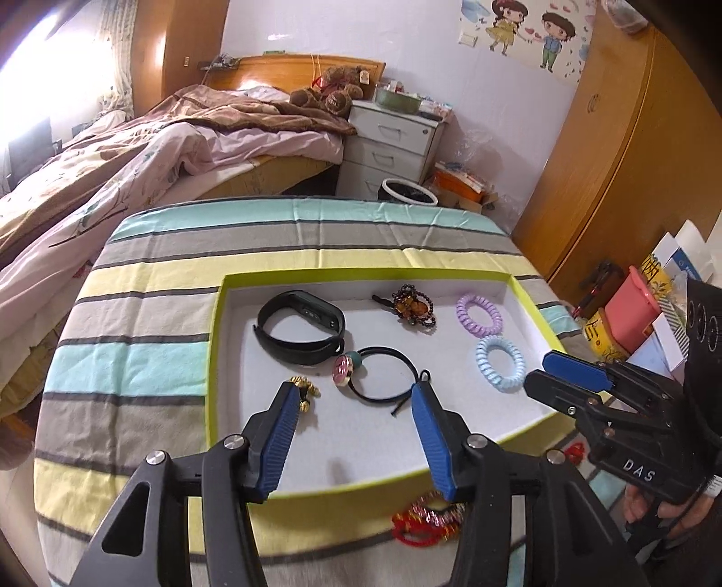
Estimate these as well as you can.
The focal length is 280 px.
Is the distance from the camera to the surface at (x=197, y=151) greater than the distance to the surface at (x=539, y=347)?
Yes
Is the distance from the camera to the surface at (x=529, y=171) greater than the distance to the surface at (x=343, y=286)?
Yes
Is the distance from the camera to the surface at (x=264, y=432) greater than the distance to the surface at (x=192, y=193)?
No
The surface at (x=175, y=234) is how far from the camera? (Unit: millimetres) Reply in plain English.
The surface at (x=175, y=234) sits about 256 millimeters away.
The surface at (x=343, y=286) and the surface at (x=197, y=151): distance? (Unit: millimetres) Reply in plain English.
Best guess: 682 millimeters.
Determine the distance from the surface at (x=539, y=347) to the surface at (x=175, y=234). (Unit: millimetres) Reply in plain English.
roughly 408 millimeters
